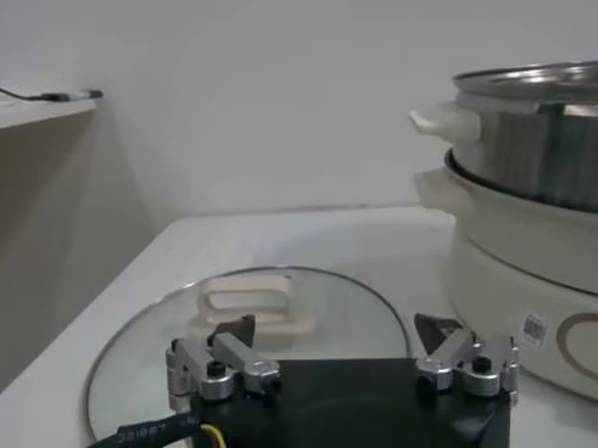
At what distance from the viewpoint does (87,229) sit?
2.404ft

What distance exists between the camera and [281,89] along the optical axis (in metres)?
0.61

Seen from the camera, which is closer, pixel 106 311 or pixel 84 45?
pixel 106 311

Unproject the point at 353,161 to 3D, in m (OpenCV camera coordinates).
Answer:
(0.089, -0.101, 0.648)

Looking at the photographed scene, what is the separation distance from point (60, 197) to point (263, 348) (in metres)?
0.54

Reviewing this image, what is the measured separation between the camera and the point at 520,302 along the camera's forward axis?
285 mm

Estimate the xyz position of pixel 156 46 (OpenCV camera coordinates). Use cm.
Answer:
(-21.2, -26.4, 60.5)

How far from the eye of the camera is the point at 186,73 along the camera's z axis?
617 millimetres

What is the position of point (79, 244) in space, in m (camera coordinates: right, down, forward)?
(-0.401, 0.037, 0.745)

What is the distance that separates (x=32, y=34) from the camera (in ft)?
2.02

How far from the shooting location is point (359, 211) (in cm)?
66.2

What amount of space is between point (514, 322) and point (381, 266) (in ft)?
0.69

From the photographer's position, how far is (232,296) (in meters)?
0.36

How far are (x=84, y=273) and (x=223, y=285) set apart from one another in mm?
547

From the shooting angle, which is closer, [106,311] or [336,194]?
[106,311]

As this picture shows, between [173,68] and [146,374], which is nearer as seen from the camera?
[146,374]

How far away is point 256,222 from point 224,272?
0.16 metres

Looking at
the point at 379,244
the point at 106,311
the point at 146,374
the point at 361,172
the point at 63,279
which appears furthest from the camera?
the point at 63,279

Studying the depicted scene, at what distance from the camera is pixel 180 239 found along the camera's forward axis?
0.62 metres

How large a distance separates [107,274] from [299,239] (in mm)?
410

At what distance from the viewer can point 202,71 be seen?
613 millimetres

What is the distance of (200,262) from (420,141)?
0.38m

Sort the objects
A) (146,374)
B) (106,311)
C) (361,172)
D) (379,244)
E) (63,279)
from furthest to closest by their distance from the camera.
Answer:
(63,279) → (361,172) → (379,244) → (106,311) → (146,374)
